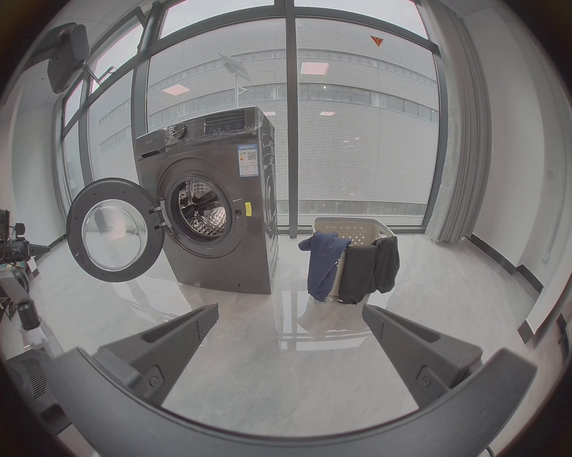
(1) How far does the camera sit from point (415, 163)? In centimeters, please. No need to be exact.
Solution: About 115 cm.
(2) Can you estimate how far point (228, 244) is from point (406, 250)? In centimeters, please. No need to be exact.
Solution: About 136 cm.
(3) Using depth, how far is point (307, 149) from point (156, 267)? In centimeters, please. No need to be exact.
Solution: About 150 cm.
